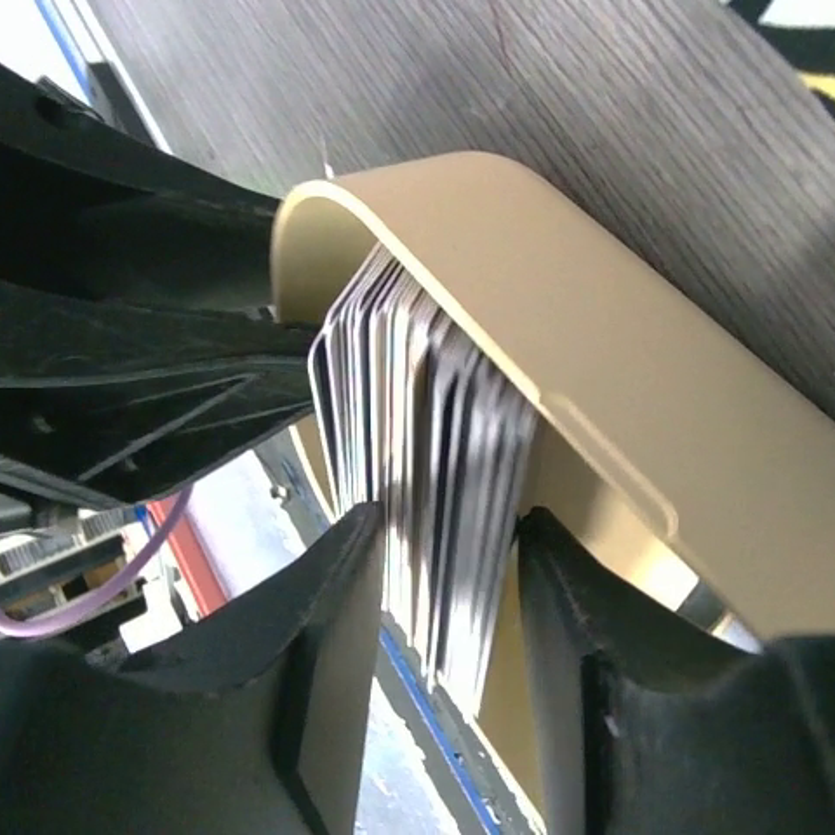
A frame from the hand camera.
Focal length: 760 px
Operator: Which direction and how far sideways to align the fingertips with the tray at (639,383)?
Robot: The side-to-side move that centers the gripper on the tray at (639,383) is 1.1 inches to the right.
